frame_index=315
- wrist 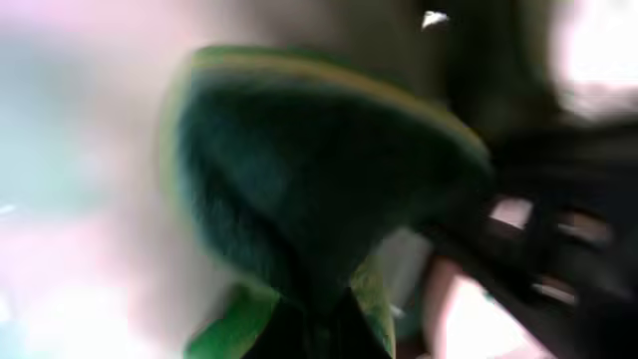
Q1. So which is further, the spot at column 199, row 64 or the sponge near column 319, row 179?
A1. The sponge near column 319, row 179

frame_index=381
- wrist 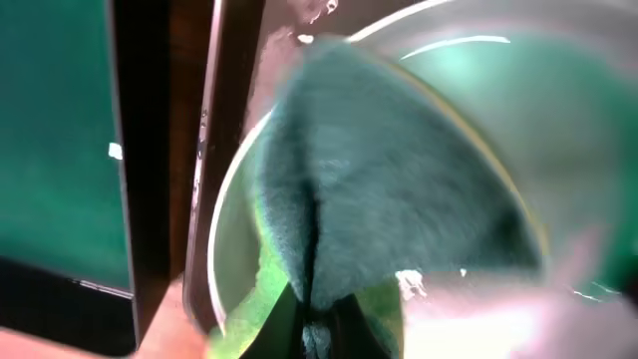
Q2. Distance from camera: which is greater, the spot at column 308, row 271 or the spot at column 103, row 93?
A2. The spot at column 103, row 93

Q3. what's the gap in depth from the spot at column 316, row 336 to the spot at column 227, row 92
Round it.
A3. 2 inches

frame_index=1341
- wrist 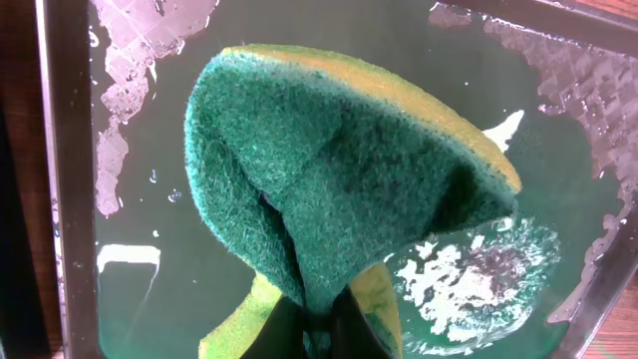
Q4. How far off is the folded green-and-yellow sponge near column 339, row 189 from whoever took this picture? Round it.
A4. 3 inches

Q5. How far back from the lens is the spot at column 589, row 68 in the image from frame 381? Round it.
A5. 5 inches

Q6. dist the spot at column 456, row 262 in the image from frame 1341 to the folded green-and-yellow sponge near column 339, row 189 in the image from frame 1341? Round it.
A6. 8 inches

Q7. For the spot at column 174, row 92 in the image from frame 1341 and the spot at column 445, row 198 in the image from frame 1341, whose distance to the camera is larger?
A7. The spot at column 174, row 92 in the image from frame 1341

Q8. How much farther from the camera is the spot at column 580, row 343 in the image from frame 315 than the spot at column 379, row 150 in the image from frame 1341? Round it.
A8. 1 inch

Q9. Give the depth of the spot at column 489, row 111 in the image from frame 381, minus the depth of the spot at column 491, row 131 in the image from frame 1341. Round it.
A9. -3 inches

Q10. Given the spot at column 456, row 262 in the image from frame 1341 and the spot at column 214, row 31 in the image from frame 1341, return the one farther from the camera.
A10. The spot at column 456, row 262 in the image from frame 1341

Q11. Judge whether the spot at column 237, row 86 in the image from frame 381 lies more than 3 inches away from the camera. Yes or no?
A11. Yes

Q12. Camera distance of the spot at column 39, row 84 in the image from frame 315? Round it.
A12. 3 inches

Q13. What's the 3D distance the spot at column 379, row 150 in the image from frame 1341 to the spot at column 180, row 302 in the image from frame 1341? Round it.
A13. 8 inches

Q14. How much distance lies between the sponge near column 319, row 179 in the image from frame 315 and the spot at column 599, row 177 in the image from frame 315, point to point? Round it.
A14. 3 inches

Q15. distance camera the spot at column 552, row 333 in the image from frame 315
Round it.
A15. 4 inches

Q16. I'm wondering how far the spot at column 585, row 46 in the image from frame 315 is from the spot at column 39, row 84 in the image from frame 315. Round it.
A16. 7 inches

